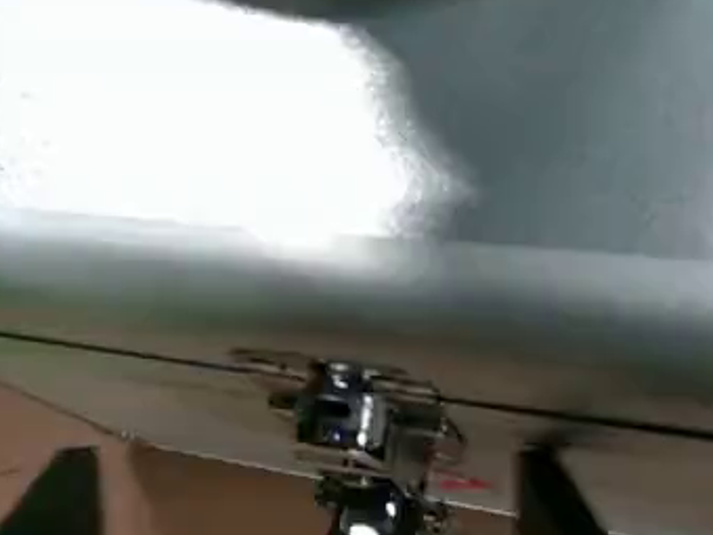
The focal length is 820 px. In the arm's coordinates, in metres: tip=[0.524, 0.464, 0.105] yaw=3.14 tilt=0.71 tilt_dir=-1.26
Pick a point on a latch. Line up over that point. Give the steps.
Latch: at (363, 424)
Going straight down, the gripper lands at: (314, 462)
Error right in the picture ~ 0.017 m
Error up in the picture ~ -0.001 m
Picture right, in the arm's axes = (cos(yaw), sin(yaw)) = (cos(3.14), sin(3.14)) = (-1.000, 0.002)
Picture up, in the arm's axes = (-sin(yaw), cos(yaw)) = (-0.002, -1.000)
Move = error right * picture right + error up * picture up = 0.017 * (-1.000, 0.002) + (-0.001) * (-0.002, -1.000) = (-0.017, 0.001) m
Target = tip + move = (0.524, 0.464) + (-0.017, 0.001) = (0.507, 0.465) m
Length of the move = sqrt((-0.017)**2 + 0.001**2) = 0.017 m
Already lined up (within 0.02 m)? 0.017 < 0.02, so yes
